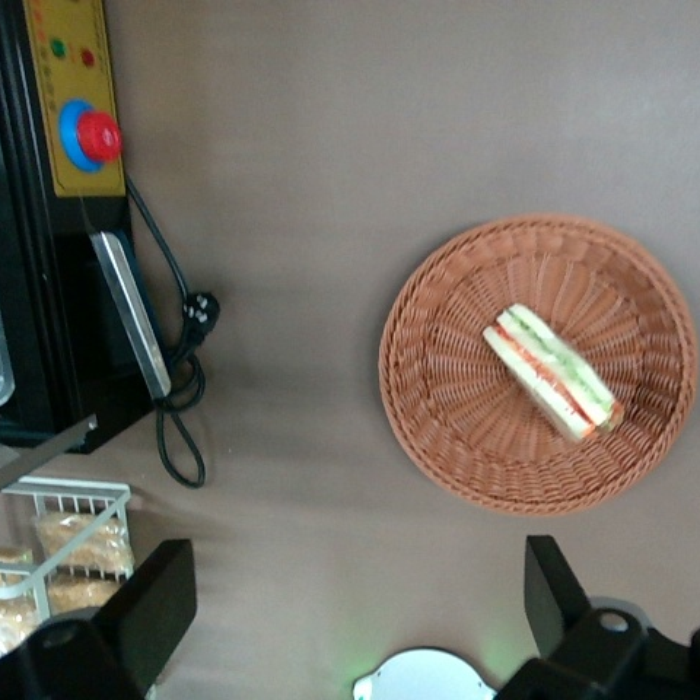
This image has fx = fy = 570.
Would pulling the sandwich to the right bring it closer to the centre of the photo? no
If a grasp were aimed at the exact centre of this view, on which side of the gripper would the sandwich be, right or left? right
